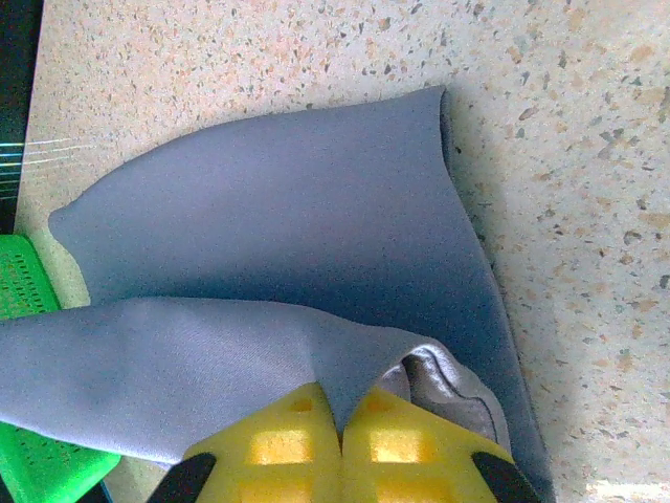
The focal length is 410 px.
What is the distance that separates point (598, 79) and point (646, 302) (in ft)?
0.18

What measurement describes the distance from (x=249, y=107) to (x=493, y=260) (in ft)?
0.39

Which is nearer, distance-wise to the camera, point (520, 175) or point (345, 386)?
point (345, 386)

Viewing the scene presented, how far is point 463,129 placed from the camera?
119mm

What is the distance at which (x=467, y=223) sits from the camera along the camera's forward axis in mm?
122

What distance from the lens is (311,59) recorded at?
147 millimetres

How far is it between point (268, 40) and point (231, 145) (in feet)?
0.15

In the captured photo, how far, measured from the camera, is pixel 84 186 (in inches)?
13.02

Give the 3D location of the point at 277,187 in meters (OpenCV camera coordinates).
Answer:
(-0.024, -0.028, 0.169)

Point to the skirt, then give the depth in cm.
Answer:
[292, 241], 17.2 cm

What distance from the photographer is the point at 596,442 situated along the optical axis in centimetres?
11.8

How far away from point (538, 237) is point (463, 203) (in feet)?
0.08

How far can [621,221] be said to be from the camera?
0.10m

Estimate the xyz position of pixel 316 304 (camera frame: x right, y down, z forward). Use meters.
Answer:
(-0.008, 0.020, 0.171)

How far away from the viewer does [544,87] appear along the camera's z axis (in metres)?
0.10

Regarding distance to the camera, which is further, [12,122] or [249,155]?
[12,122]

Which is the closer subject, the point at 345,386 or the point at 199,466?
the point at 199,466

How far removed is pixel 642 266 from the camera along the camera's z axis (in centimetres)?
9.9
